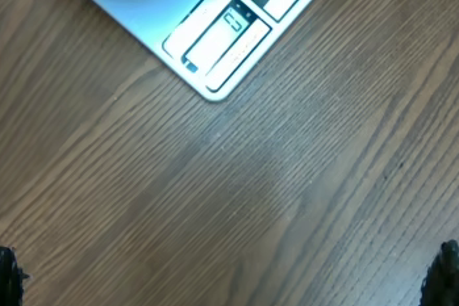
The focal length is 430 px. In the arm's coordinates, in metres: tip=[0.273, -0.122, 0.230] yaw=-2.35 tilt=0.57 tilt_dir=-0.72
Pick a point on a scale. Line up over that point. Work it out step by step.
Scale: pixel (208, 15)
Going straight down, the gripper lands at: (239, 201)
Offset right in the image ≈ -0.023 m
Offset up in the image ≈ 0.140 m
Image right, in the arm's axes = (cos(yaw), sin(yaw)) = (cos(-2.35), sin(-2.35)) = (-0.703, -0.711)
Image up, in the arm's axes = (-sin(yaw), cos(yaw)) = (0.711, -0.703)
Move = offset right · image right + offset up · image up = -0.023 · (-0.703, -0.711) + 0.140 · (0.711, -0.703) = (0.116, -0.082) m
New position = tip + move = (0.273, -0.122) + (0.116, -0.082) = (0.389, -0.204) m
Length of the move = √(0.116² + (-0.082)²) = 0.142 m
Lined up before the move (within 0.02 m)? 0.142 ≥ 0.02, so no
